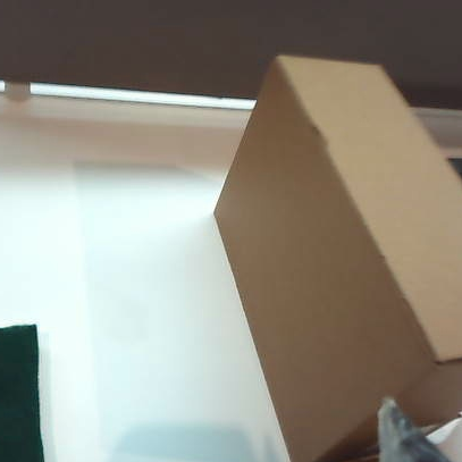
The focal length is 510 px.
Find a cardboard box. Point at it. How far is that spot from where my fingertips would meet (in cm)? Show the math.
Where the fingertips would meet: at (180, 425), depth ≈ 9.5 cm
Cardboard box: at (381, 288), depth ≈ 25.6 cm
Forward = object depth - fingertip depth = 25.6 - 9.5 = 16.1 cm
Right of the fingertips ≈ 8.4 cm
Down from the fingertips ≈ -0.3 cm
Total distance = √(forward² + right² + down²) = √(16.1² + 8.4² + (-0.3)²) = 18.2 cm
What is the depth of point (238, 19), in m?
0.50
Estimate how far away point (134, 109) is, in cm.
55.4
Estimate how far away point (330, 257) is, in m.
0.30
